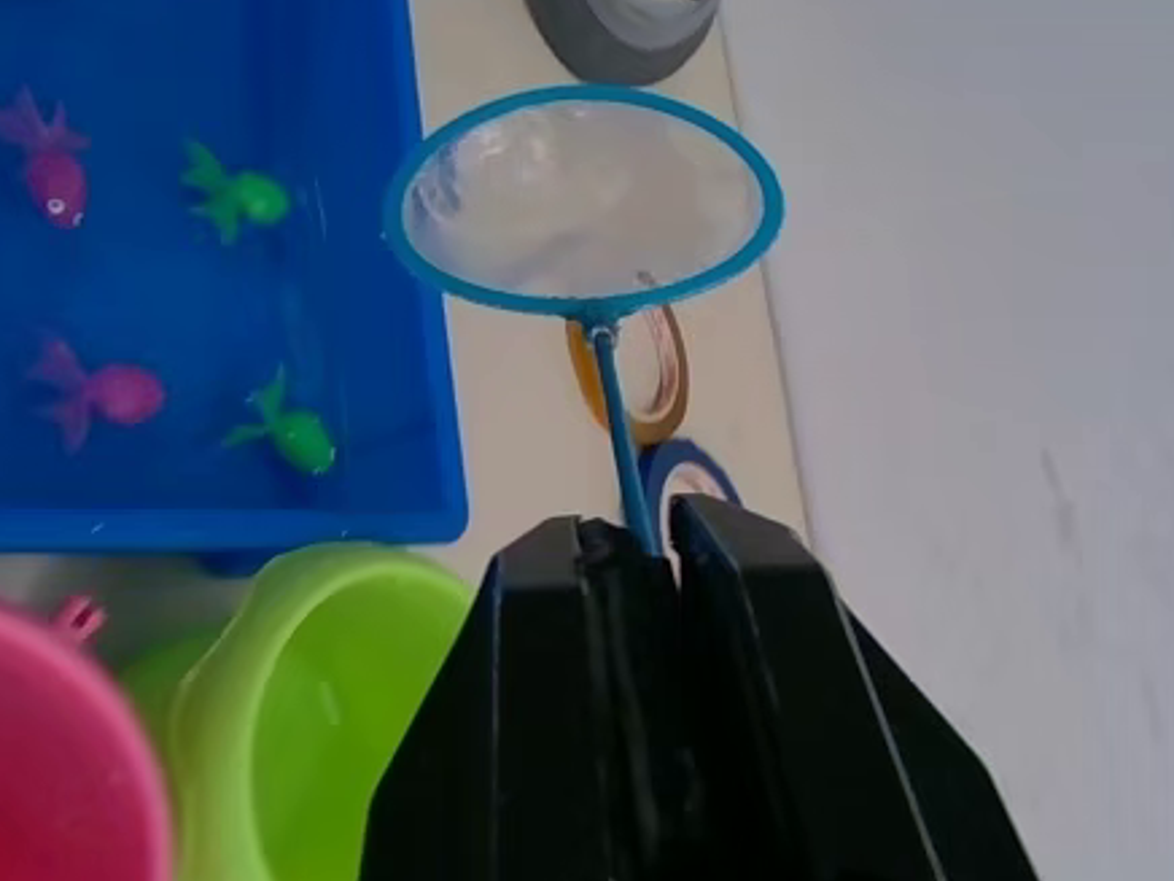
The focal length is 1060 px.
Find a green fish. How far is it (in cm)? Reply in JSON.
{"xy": [257, 198], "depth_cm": 33.8}
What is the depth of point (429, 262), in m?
0.20
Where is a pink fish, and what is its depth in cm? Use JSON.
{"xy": [55, 176], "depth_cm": 28.8}
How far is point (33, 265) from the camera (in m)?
0.28
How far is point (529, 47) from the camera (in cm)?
51.7
